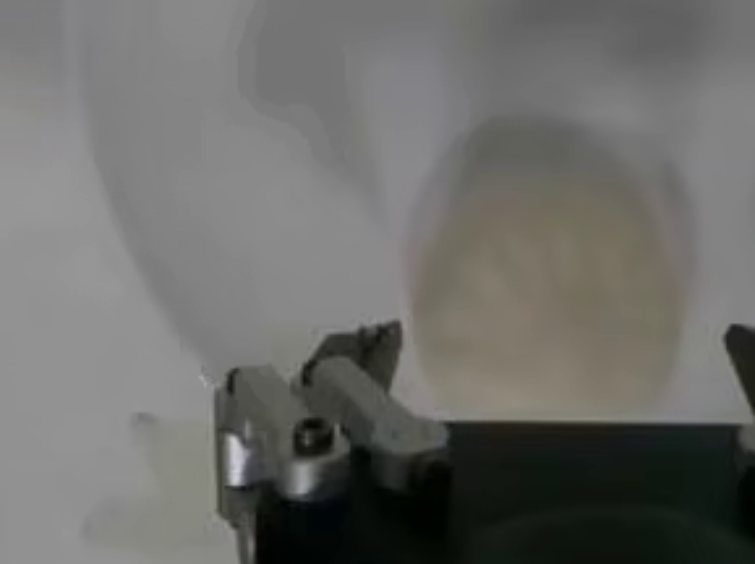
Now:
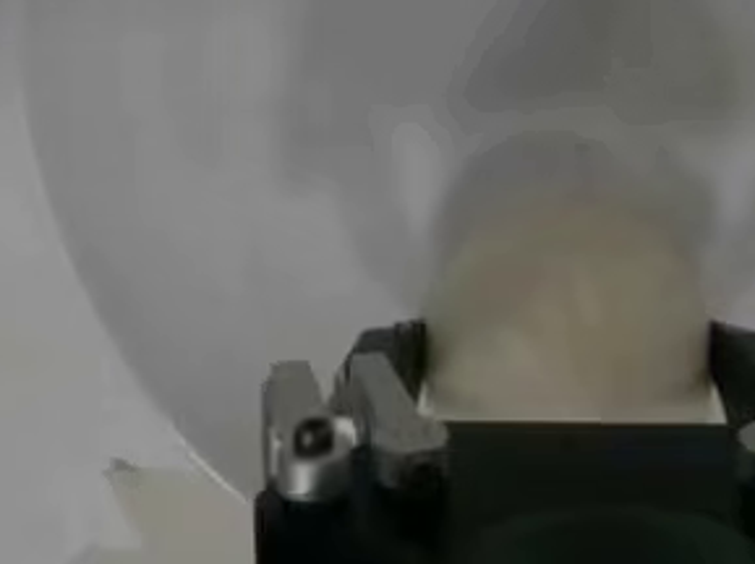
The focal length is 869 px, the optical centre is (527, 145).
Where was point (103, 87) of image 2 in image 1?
[143, 66]
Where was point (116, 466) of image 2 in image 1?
[138, 418]
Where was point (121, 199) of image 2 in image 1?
[155, 169]
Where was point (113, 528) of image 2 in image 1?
[132, 478]
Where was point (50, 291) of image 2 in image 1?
[83, 254]
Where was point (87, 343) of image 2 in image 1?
[115, 304]
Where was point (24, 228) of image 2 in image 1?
[61, 196]
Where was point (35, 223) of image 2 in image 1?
[71, 191]
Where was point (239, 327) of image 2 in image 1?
[257, 290]
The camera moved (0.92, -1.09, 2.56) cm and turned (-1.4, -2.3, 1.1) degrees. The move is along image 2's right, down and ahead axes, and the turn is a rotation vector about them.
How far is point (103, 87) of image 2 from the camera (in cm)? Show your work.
Same point in image 1: (143, 66)
Lens distortion: small
Without the rotation = (143, 66) rotated by (1.4, 2.3, -1.1) degrees = (182, 53)
Parallax in x = 182 - 103 = 79 px
Pixels from centre = 182 - 527 = -345 px
Depth = (focal length * move right - pixels from centre * move ahead) / parallax = (869 * 0.92 - (-345) * 2.56) / 79 = (799.48 - (-883.2)) / 79 = 1682.68 / 79 = 21.3 cm
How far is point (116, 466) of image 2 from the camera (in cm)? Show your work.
Same point in image 1: (138, 418)
Lens distortion: small
Without the rotation = (138, 418) rotated by (1.4, 2.3, -1.1) degrees = (187, 397)
Parallax in x = 187 - 116 = 71 px
Pixels from centre = 187 - 527 = -340 px
Depth = (focal length * move right - pixels from centre * move ahead) / parallax = (869 * 0.92 - (-340) * 2.56) / 71 = (799.48 - (-870.4)) / 71 = 1669.88 / 71 = 23.5 cm
